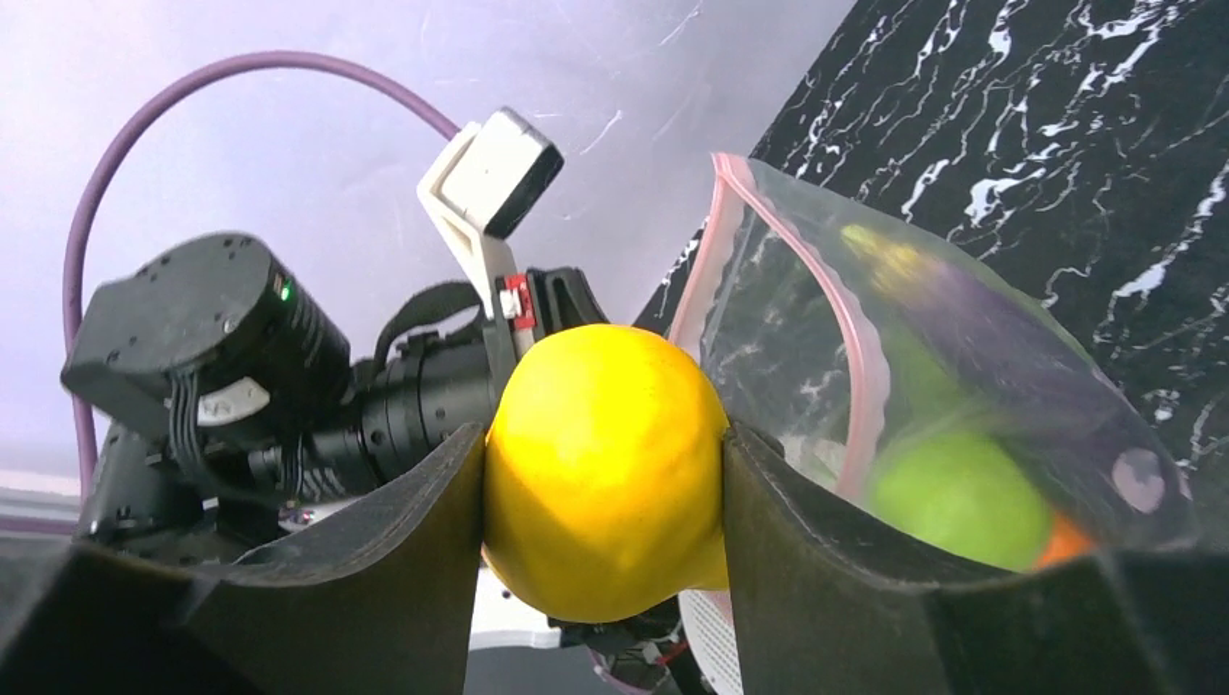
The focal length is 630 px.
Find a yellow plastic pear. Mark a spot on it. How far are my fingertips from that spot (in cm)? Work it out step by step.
Where the fingertips would meet: pixel (607, 434), depth ≈ 14.9 cm
Yellow plastic pear: pixel (603, 437), depth ≈ 12.2 cm
Ahead = object depth - fingertip depth = 12.2 - 14.9 = -2.7 cm
Right of the fingertips ≈ 0.0 cm
Down from the fingertips ≈ -0.3 cm
Total distance = √(ahead² + right² + down²) = √((-2.7)² + 0.0² + (-0.3)²) = 2.7 cm
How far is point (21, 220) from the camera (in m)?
0.48
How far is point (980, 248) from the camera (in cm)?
46.8
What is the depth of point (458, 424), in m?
0.23
